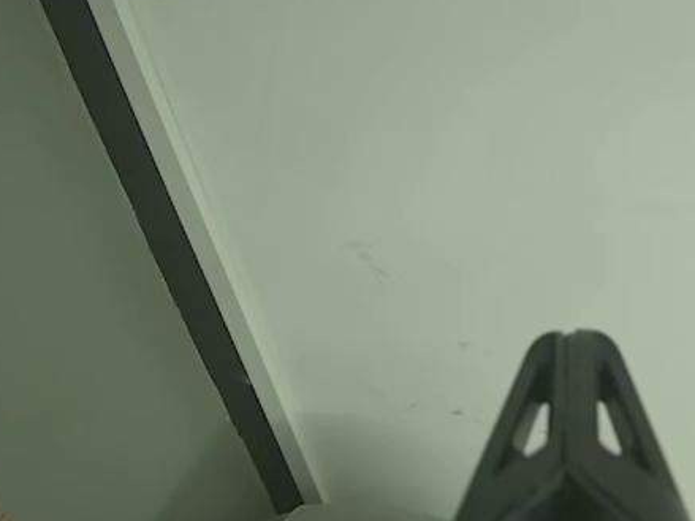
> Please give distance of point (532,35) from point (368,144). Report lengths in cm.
The real-world distance between point (532,35) and point (368,144) is approximately 15.9 centimeters.
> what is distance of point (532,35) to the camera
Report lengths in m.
From the lens, point (532,35) is about 0.564 meters away.
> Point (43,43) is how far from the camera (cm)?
The distance from the camera to point (43,43) is 71.0 centimeters.
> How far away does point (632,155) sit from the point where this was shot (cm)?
Point (632,155) has a depth from the camera of 57.2 centimeters.
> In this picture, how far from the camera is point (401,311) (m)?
Relative to the camera, point (401,311) sits at a depth of 0.711 meters.
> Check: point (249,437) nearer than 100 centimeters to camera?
Yes
